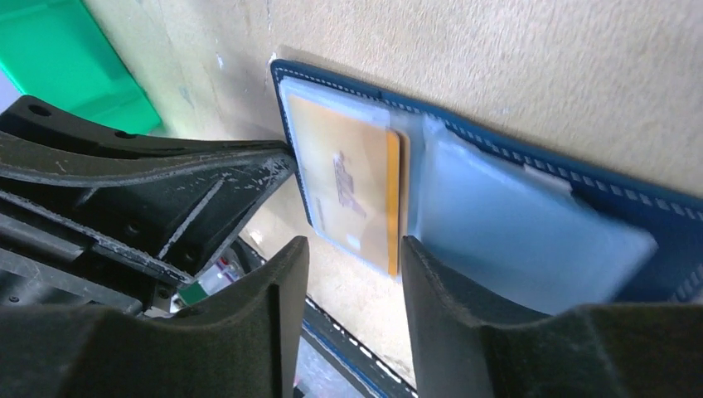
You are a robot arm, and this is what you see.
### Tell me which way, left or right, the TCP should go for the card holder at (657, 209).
Should be right.

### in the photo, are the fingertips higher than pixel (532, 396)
Yes.

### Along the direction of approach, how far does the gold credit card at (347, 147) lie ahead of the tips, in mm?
The gold credit card at (347, 147) is 23mm ahead.

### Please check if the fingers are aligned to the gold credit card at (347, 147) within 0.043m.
yes

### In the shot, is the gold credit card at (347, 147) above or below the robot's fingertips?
In the shot, the gold credit card at (347, 147) is above the robot's fingertips.

